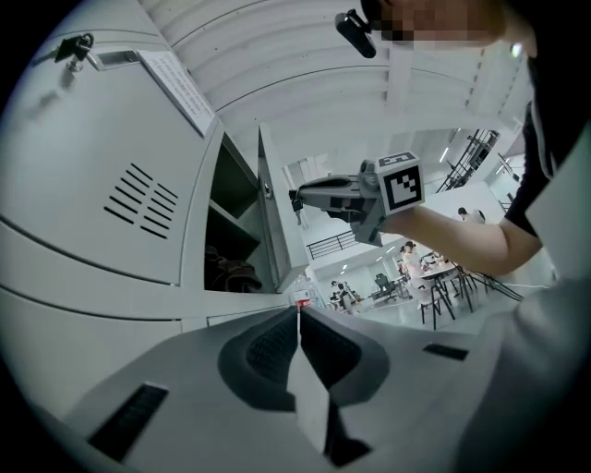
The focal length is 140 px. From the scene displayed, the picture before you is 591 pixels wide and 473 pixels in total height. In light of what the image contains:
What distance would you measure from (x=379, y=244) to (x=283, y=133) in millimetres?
1496

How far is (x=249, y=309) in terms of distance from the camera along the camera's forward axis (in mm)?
199

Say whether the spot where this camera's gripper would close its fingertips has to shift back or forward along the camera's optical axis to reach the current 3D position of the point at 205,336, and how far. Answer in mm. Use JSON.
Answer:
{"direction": "back", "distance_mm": 56}

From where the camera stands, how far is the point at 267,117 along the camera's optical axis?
1.102 m

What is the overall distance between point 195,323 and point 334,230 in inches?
242.50

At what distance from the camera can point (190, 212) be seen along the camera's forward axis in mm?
149

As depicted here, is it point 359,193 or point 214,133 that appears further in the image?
point 214,133

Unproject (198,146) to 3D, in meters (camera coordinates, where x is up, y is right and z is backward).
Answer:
(0.159, -0.171, -0.189)

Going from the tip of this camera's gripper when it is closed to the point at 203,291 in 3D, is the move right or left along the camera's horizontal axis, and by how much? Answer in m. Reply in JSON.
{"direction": "left", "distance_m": 0.110}

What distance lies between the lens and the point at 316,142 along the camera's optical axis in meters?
1.249

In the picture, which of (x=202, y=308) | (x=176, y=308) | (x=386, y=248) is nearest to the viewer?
(x=176, y=308)

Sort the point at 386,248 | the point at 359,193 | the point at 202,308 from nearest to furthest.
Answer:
the point at 202,308 < the point at 359,193 < the point at 386,248

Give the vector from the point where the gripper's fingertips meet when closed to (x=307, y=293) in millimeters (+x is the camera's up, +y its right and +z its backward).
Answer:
(-190, 43, -468)

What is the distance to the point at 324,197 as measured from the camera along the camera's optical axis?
0.210m

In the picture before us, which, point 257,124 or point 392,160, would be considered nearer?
point 392,160

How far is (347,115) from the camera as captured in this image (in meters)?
1.154

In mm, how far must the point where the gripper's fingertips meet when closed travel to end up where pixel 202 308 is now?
109

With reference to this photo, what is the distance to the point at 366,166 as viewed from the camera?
202 millimetres

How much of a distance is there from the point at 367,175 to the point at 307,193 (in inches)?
4.00

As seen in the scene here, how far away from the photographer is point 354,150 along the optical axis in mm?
3723

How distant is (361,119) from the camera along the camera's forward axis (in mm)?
1163

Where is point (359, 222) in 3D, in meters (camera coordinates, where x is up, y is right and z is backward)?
(0.026, 0.109, -0.227)

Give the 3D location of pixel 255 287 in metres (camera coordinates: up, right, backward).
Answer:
(-0.112, -0.090, -0.291)

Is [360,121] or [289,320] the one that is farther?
[360,121]

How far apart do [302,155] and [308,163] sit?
312.4cm

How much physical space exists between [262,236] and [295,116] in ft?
4.505

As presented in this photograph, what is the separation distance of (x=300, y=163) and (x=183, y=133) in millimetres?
4351
